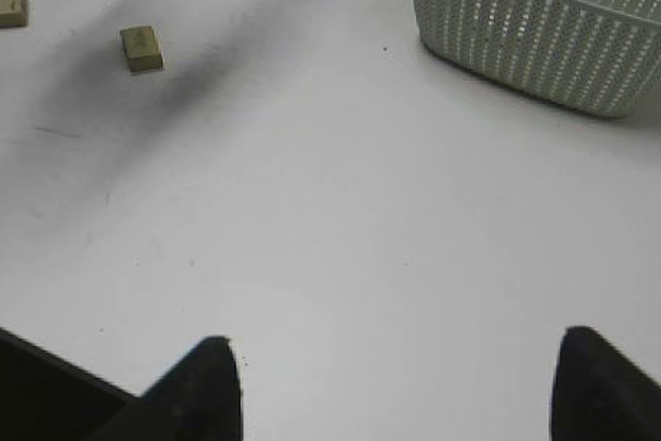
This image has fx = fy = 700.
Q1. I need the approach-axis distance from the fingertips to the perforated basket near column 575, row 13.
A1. Roughly 0.348m

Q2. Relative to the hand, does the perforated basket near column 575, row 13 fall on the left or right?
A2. Right

